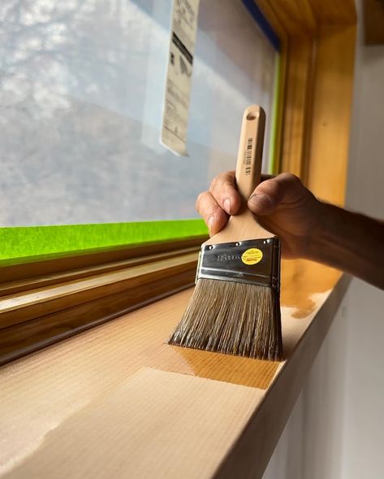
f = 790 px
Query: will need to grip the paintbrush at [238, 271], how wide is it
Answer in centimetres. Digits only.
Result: 7
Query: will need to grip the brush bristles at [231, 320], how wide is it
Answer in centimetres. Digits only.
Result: 9
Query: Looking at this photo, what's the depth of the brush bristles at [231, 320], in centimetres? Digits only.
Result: 71
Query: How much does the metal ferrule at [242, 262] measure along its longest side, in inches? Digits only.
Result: 3
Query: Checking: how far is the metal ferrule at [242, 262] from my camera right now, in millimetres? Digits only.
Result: 724
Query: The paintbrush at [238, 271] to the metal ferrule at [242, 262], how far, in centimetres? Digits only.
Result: 1
